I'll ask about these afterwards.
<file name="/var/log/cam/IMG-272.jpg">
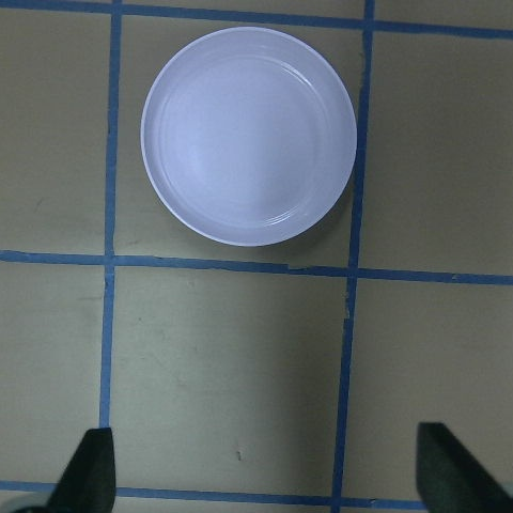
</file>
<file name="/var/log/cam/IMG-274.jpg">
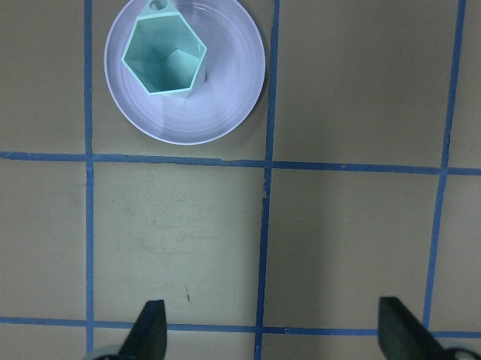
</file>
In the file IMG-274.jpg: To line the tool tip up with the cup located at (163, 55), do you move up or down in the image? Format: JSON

{"estimate": "up"}

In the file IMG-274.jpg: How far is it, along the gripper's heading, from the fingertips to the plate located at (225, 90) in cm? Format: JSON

{"estimate_cm": 31.4}

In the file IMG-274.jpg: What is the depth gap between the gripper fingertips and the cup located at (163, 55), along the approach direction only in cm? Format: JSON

{"estimate_cm": 30.4}

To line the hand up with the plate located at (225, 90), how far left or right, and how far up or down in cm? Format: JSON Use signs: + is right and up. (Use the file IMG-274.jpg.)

{"right_cm": -3.8, "up_cm": 14.2}

